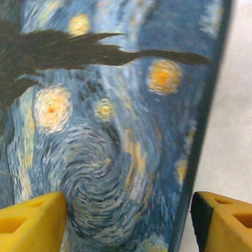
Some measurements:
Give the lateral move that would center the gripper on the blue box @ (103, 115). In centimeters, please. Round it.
1 left
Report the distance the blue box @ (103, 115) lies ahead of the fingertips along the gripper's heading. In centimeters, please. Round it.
1
